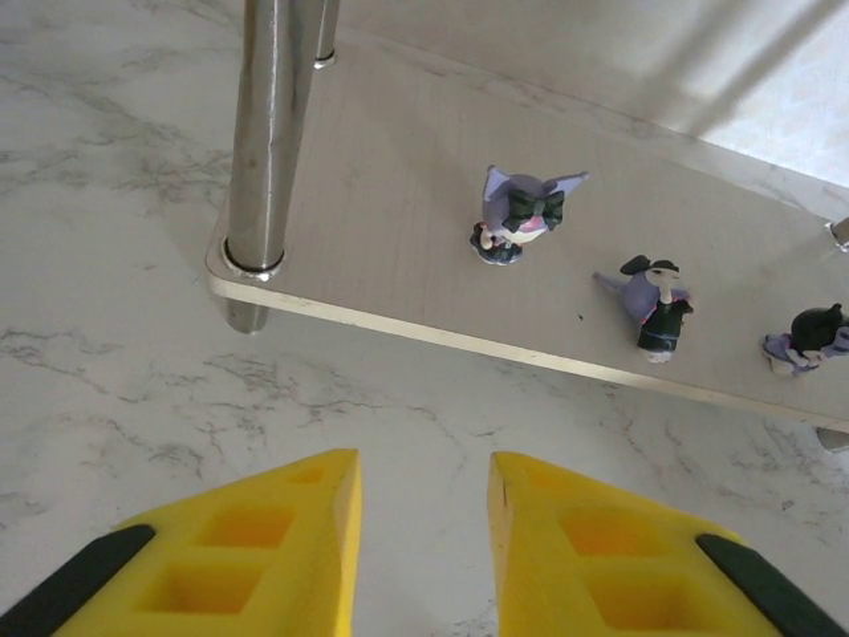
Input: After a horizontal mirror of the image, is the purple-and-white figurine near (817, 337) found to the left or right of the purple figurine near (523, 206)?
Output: left
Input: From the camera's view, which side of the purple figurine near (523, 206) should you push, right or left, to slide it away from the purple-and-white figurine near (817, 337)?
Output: right
